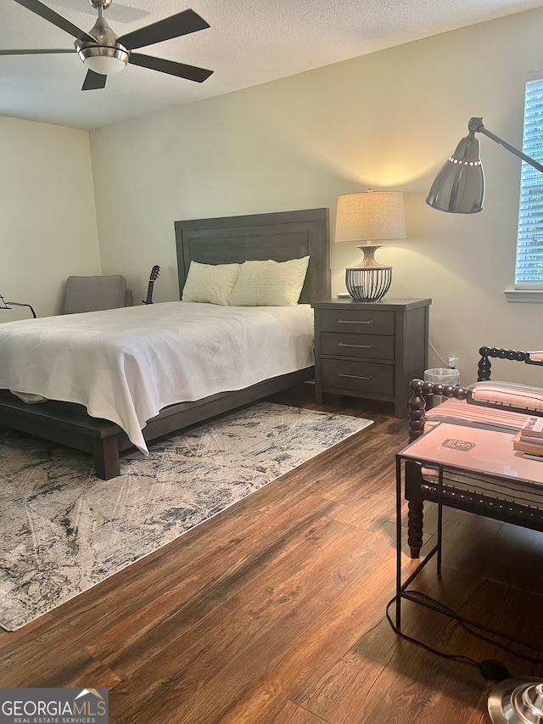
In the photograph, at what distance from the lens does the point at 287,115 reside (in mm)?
4148

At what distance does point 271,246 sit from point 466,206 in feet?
8.75

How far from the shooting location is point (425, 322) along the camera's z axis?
3.54 meters

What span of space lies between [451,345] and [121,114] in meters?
3.83

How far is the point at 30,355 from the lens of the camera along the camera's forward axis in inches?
113

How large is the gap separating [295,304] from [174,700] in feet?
10.0

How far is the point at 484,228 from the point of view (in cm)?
336

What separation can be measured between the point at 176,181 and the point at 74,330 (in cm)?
263

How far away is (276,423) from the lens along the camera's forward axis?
3355 mm

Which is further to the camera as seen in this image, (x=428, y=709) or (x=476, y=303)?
(x=476, y=303)

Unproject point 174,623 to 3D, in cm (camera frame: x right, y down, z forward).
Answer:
(-30, 79, 157)

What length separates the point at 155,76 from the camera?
12.9 feet

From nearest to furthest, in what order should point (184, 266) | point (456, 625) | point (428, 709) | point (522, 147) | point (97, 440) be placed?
point (428, 709)
point (456, 625)
point (97, 440)
point (522, 147)
point (184, 266)

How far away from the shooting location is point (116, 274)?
5.80 metres

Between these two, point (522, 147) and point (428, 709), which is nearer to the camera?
point (428, 709)

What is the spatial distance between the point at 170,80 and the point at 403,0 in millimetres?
1944

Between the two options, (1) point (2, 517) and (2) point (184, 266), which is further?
(2) point (184, 266)

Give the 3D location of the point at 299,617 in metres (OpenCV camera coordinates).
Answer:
(0.09, 0.78, 1.57)

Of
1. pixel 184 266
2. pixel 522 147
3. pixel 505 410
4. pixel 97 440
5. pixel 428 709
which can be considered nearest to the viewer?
pixel 428 709

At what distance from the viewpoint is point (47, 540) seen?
2.05 metres

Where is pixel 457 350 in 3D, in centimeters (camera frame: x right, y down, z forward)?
(130, -8, 360)

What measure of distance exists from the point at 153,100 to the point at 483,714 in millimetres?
4885

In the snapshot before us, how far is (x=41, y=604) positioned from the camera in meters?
1.67
